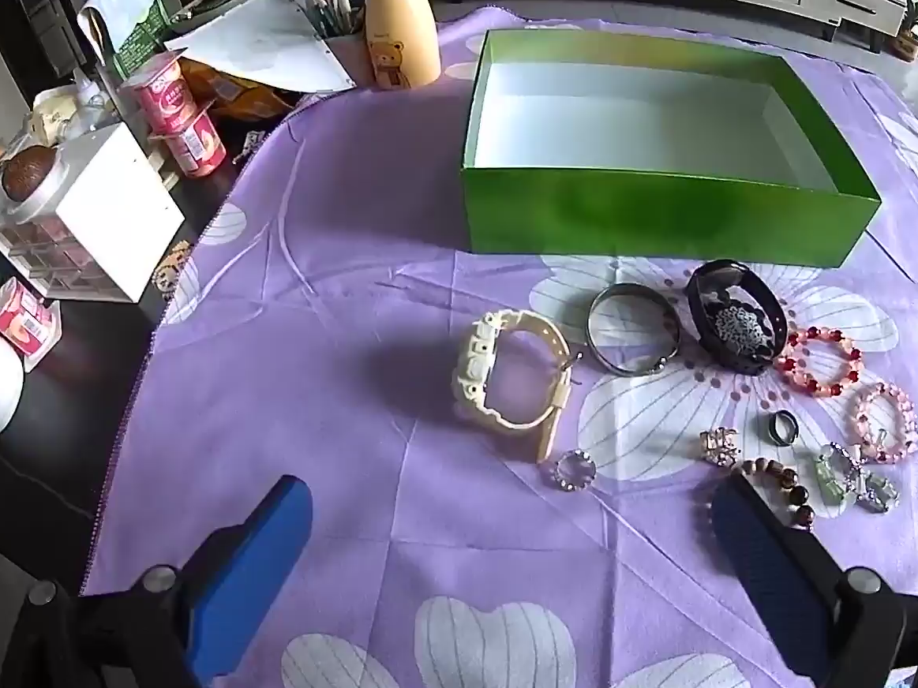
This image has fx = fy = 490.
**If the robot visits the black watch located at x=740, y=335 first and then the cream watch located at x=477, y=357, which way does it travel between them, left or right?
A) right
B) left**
B)

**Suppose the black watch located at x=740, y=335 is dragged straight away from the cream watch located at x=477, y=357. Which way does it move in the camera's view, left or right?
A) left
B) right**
B)

